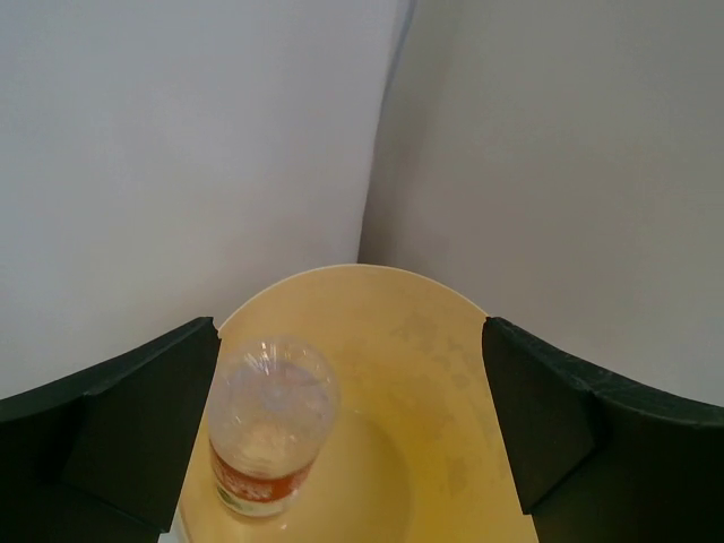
**Question:** How far must I translate sideways so my jaws align with the bin near (x=453, y=373) in centimeters? Digits only. Positive means right.
**Answer:** 8.0

**Question:** I need the approach-axis distance from the fingertips to the bin near (x=453, y=373). (Unit: centimeters) Digits only.
**Answer:** 8.9

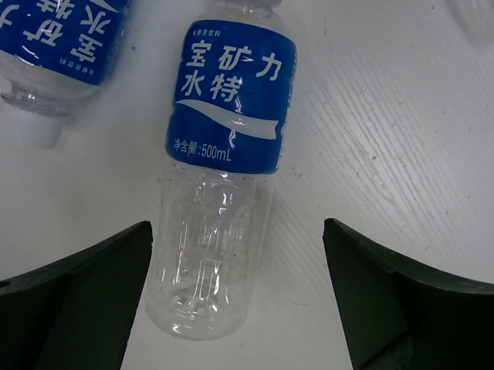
**Question:** How far must I translate sideways so my jaws align with the bottle near (x=224, y=153) in centimeters? Digits only. Use signs: + is right.
**Answer:** -0.6

**Question:** I need the approach-axis distance from the fingertips to the bottle near (x=224, y=153). (Unit: centimeters) Digits only.
**Answer:** 2.2

